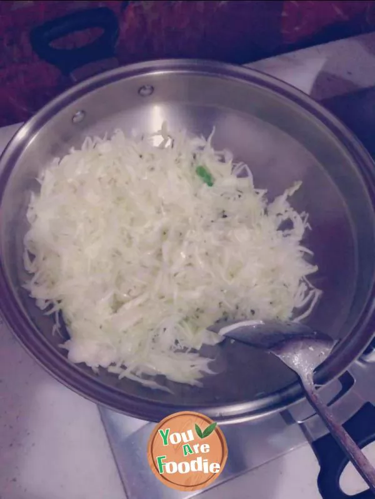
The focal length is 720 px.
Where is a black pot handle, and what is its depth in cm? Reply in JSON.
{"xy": [70, 27], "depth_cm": 69.0}
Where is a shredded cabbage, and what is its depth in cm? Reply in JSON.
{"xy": [159, 251], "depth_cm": 69.8}
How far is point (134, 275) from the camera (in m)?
0.682
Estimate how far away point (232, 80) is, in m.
0.726
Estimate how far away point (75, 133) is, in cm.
73.0
